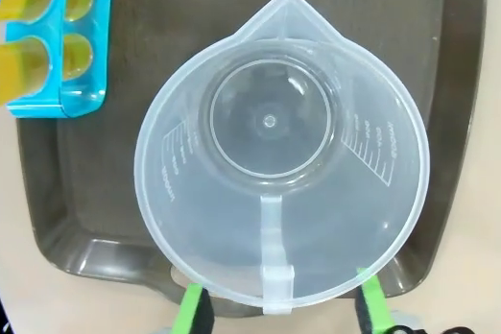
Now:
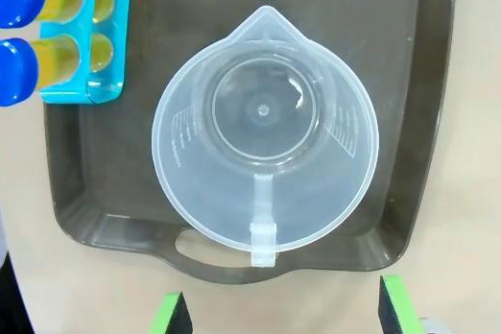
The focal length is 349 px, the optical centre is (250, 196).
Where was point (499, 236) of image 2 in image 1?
out of view
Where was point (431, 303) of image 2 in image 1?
[448, 323]
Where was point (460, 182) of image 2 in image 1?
[483, 196]
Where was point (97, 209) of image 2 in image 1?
[82, 234]
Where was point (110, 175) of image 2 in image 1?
[95, 196]
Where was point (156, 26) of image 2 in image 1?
[143, 24]
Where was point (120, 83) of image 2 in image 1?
[102, 92]
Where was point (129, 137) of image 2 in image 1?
[114, 154]
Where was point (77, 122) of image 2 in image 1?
[55, 138]
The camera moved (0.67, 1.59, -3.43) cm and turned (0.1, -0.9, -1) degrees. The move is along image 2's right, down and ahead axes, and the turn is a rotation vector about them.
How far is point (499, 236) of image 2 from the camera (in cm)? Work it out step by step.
Same point in image 1: out of view, so can't triangulate
Depth by eye: about 28.9 cm
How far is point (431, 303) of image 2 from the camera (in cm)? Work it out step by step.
Same point in image 1: (448, 323)
Lens distortion: too large to triangulate
Depth by eye: about 31.9 cm
